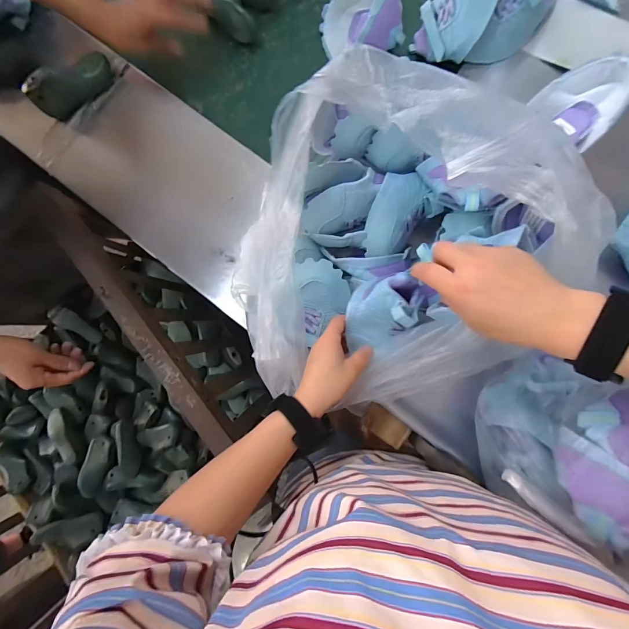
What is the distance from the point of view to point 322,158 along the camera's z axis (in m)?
0.476

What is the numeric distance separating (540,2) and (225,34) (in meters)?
0.502

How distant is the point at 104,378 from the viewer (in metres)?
0.889

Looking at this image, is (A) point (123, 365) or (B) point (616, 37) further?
(A) point (123, 365)

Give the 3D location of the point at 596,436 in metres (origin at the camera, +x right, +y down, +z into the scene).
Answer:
(0.236, 0.103, 0.275)

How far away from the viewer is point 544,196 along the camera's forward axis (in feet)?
0.876

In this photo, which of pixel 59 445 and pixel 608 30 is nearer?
pixel 608 30

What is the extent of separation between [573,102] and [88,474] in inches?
45.97

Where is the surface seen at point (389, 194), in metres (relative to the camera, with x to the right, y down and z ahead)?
(0.094, -0.151, 0.411)

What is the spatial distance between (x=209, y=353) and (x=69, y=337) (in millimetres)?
386

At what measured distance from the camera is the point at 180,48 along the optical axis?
52.7 cm

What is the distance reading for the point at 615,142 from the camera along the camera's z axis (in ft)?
1.653

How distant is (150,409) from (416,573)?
2.813 ft

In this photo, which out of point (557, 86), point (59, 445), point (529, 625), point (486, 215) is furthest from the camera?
point (59, 445)

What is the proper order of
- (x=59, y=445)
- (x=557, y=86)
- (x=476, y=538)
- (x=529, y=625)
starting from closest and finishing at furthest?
(x=529, y=625), (x=476, y=538), (x=557, y=86), (x=59, y=445)

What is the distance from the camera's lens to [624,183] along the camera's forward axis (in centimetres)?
50.3

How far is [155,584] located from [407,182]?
467mm

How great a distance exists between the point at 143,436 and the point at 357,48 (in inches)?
36.28

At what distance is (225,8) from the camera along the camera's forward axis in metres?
0.545

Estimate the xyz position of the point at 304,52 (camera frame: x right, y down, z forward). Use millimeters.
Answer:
(-18, -465, 583)

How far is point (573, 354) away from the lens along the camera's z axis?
23.5cm

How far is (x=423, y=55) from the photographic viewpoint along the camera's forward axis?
545 millimetres

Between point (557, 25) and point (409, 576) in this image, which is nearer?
point (409, 576)
